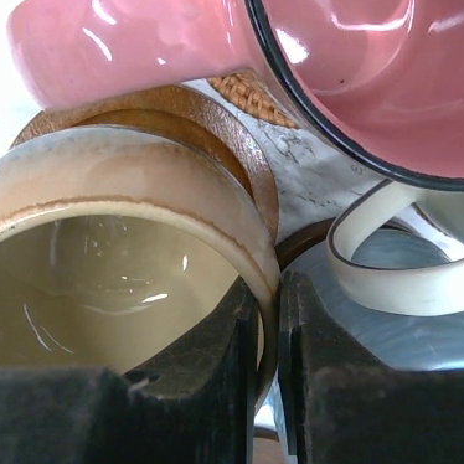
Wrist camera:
Please estimate the fingertips' distance from the handle at (x=96, y=37). Use cm. Roughly is fine.
9 centimeters

The tan mug at (x=101, y=238) within 4 centimeters of the fingers' ends? Return a boolean.
false

